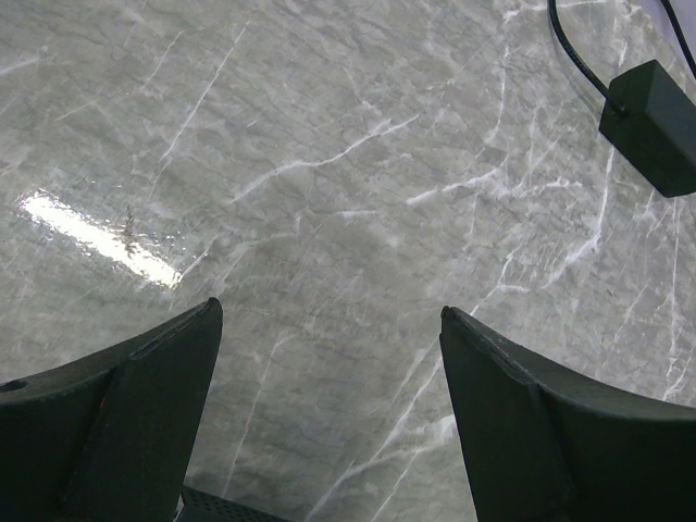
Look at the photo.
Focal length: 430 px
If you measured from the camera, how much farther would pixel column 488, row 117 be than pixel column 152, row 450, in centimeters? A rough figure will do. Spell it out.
Nineteen centimetres.

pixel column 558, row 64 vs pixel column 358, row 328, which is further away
Pixel column 558, row 64.

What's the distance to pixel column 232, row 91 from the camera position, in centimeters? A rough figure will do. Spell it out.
Twenty-one centimetres.

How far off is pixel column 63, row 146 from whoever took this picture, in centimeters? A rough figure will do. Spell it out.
Seventeen centimetres.

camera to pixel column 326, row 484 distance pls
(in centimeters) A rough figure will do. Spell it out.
Twenty-one centimetres.

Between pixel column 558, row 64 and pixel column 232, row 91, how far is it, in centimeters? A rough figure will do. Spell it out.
Twenty-seven centimetres.

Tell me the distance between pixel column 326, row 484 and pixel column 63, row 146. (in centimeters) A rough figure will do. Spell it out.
Nineteen centimetres.

